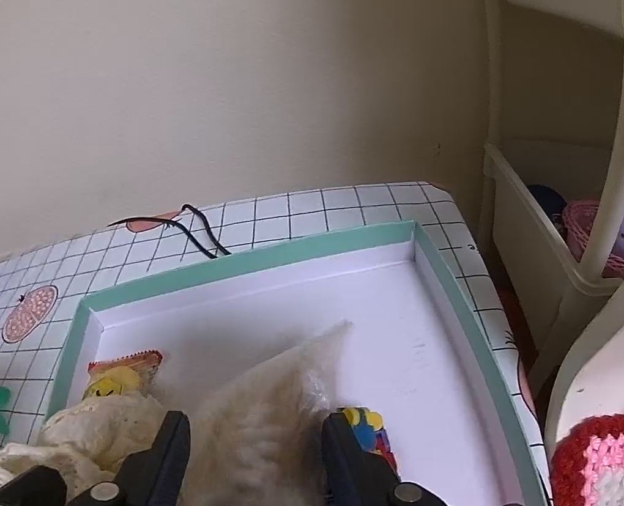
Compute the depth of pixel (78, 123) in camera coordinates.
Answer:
348mm
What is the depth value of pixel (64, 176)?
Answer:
387mm
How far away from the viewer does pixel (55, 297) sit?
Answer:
282mm
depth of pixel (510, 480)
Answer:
123mm
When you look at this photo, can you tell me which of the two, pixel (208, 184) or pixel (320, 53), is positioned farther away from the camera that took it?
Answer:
pixel (208, 184)
